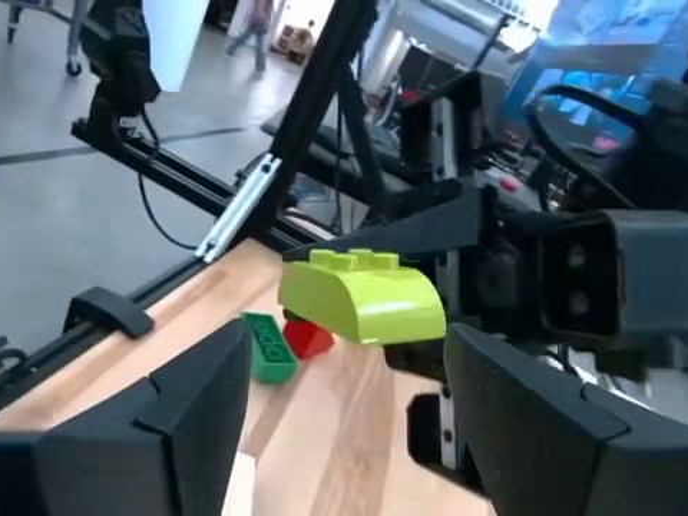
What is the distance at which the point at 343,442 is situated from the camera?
0.36m

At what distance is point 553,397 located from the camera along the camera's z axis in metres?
0.07

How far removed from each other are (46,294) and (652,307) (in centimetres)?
170.6

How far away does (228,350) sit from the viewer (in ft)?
0.28

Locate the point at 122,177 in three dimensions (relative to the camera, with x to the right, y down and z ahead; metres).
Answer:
(-1.214, -0.444, 2.463)

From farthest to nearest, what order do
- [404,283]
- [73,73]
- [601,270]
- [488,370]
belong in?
[73,73], [601,270], [404,283], [488,370]

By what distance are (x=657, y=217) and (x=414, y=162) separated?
11.1cm

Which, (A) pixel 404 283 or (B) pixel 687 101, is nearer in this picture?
(A) pixel 404 283

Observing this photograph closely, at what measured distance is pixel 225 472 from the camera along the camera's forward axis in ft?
0.28

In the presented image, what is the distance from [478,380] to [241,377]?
0.05m

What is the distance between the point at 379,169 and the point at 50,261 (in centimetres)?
155.0

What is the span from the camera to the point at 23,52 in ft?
11.15

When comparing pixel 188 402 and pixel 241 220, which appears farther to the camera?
pixel 241 220

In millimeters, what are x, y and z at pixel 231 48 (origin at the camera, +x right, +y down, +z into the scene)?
(-1269, -2360, 5150)

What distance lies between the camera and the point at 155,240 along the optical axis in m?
2.08

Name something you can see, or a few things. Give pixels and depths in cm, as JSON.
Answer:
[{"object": "brick", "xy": [363, 300], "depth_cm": 13.7}]

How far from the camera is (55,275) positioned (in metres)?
1.56

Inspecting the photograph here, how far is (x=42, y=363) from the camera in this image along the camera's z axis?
0.939 feet
